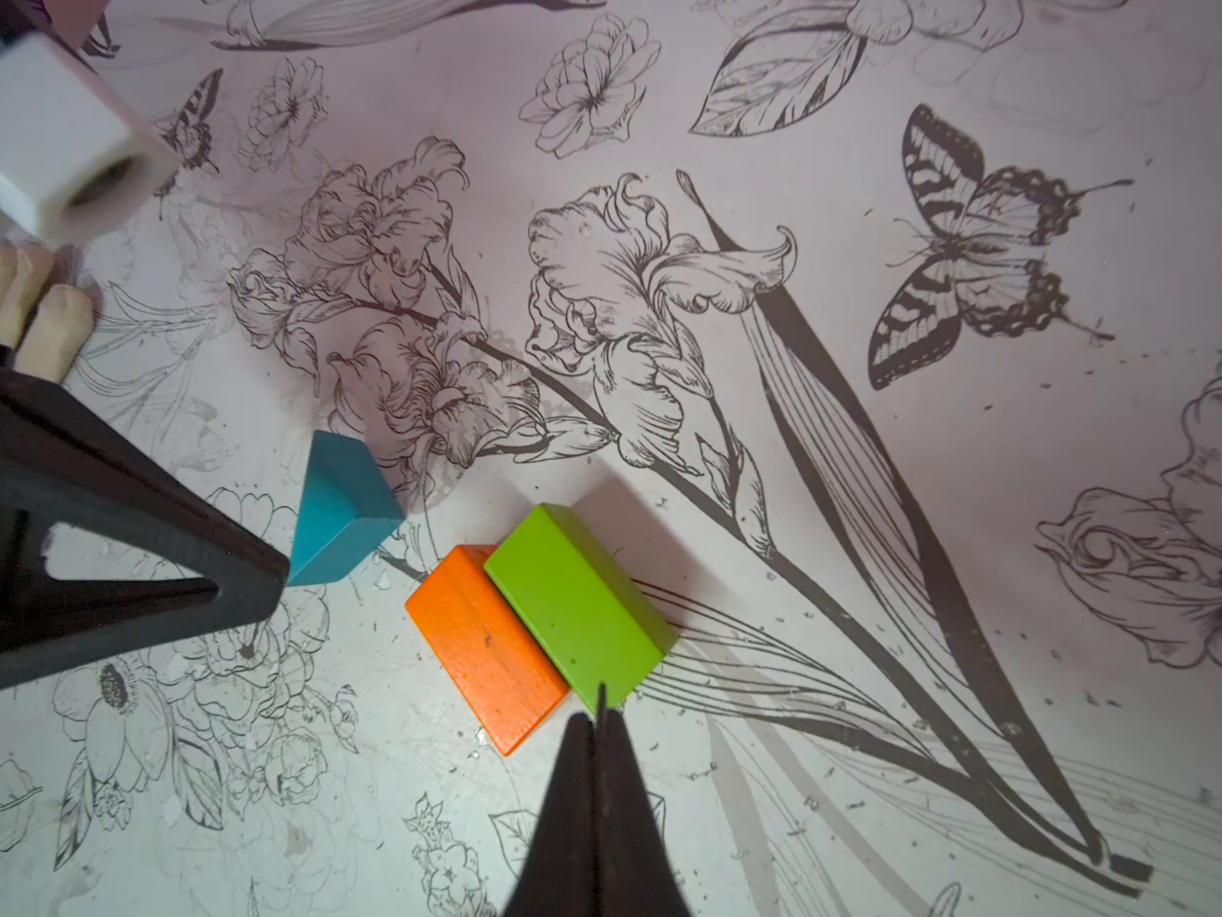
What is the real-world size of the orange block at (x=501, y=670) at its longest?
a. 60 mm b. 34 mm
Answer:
a.
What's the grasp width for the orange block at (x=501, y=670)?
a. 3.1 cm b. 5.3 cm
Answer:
a.
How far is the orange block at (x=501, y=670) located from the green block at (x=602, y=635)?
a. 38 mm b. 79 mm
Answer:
a.
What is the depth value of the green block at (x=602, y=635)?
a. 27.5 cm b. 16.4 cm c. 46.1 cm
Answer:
b.
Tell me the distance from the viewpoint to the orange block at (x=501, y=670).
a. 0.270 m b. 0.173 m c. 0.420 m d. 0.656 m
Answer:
b.
